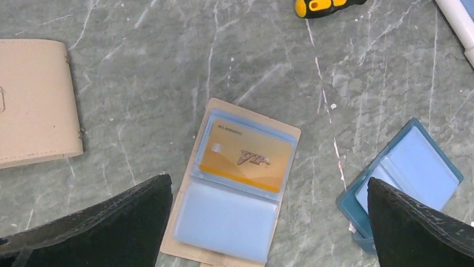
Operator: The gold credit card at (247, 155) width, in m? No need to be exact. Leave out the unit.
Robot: 0.06
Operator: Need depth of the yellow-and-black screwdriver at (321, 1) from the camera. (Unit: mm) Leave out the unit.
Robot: 385
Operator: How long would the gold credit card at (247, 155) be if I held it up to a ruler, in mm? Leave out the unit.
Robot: 85
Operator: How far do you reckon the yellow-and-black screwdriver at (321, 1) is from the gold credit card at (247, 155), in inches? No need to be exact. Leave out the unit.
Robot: 8
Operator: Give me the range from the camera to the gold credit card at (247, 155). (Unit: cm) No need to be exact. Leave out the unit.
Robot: 35
